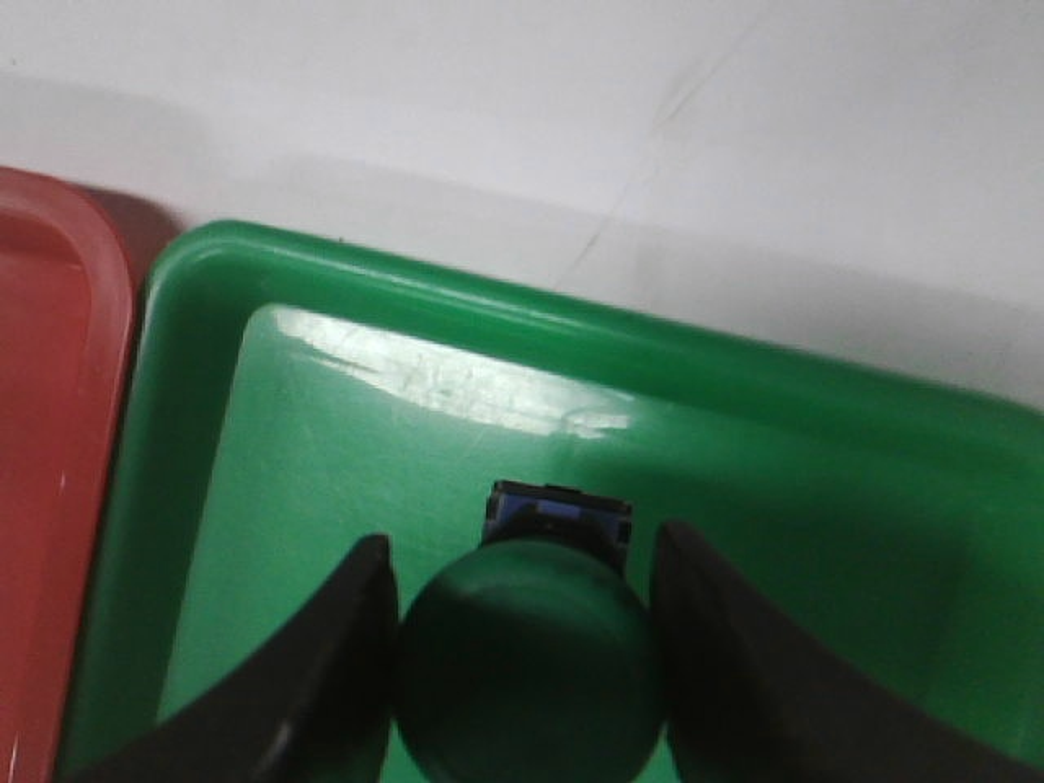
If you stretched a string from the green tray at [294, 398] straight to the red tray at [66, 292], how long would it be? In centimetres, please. 8.3 cm
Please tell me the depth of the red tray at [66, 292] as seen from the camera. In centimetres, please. 25.6 cm
